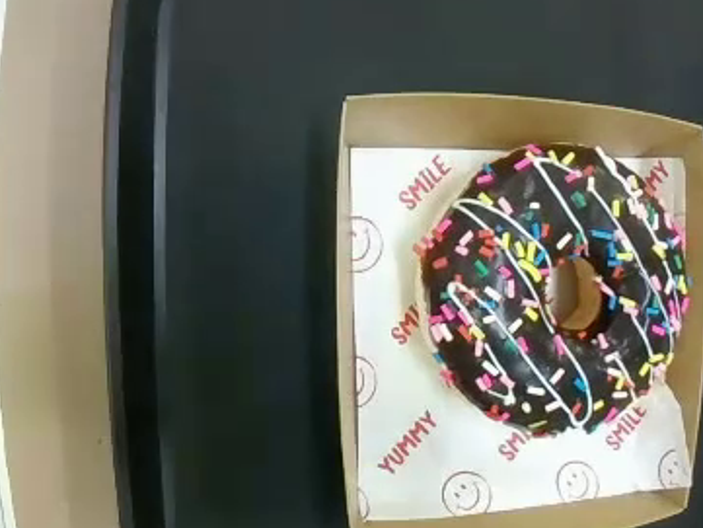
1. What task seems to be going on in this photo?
A robot or hand-held gripper seems to be handling or packing a donut in a box.
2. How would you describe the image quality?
Fairly well lit but slightly soft and low-resolution
3. How far is point 569,215 from me, looking through this camera? Tell me briefly.
20.6 centimetres, roughly.
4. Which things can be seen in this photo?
Sprinkled chocolate donut, cardboard box, printed paper liner, dark surface
